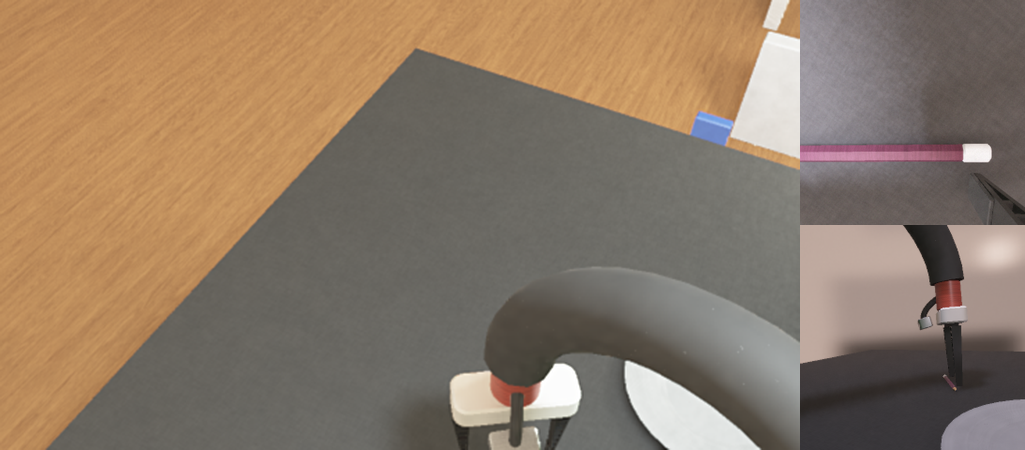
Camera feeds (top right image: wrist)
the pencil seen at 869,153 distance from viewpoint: 11.9 centimetres
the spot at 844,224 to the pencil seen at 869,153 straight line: 4.7 centimetres
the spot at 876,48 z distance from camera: 11.9 centimetres
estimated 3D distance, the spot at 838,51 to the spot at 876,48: 1.7 centimetres
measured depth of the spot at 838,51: 11.9 centimetres
